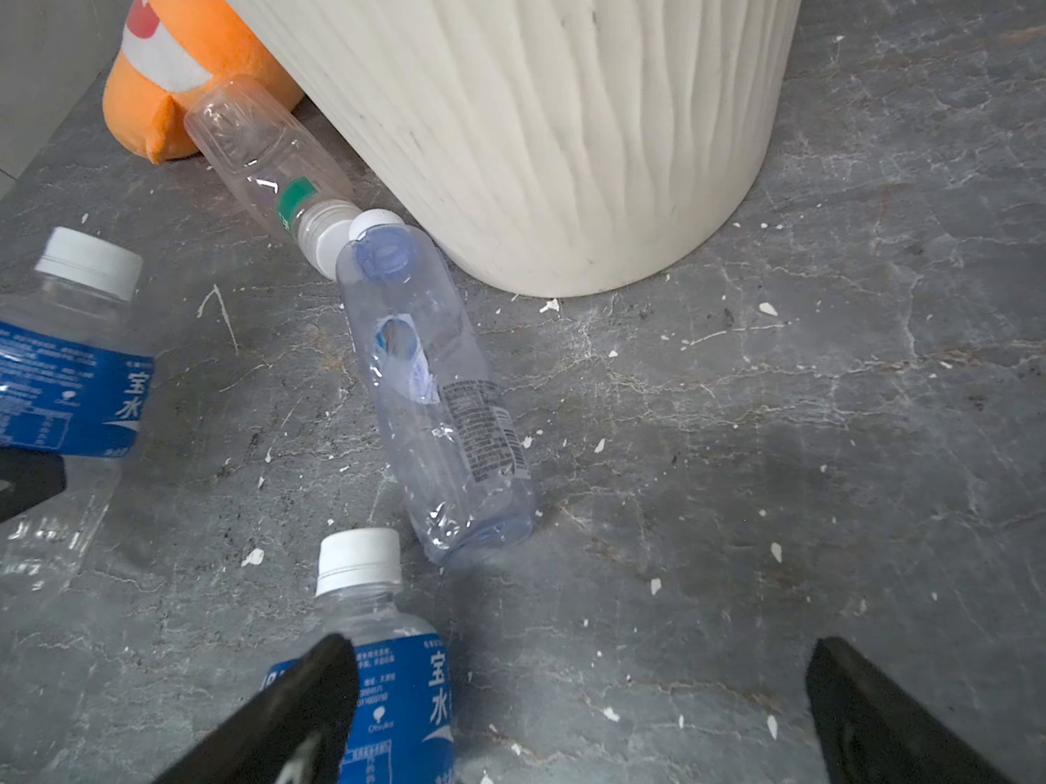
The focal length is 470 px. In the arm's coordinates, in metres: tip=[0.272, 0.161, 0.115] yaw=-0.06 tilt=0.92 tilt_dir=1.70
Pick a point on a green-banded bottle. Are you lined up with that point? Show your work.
Green-banded bottle: at (263, 153)
Where the gripper would land, going straight down: (641, 636)
Error right in the picture ≈ -0.204 m
Error up in the picture ≈ 0.244 m
Picture right, in the arm's axes = (cos(yaw), sin(yaw)) = (cos(-0.06), sin(-0.06)) = (0.998, -0.060)
Picture up, in the arm's axes = (-sin(yaw), cos(yaw)) = (0.060, 0.998)
Move = error right · picture right + error up · picture up = -0.204 · (0.998, -0.060) + 0.244 · (0.060, 0.998) = (-0.189, 0.256) m
Target = tip + move = (0.272, 0.161) + (-0.189, 0.256) = (0.083, 0.417) m
Distance to move = √((-0.189)² + 0.256²) = 0.318 m
Lined up (within 0.02 m)? 0.318 ≥ 0.02, so no
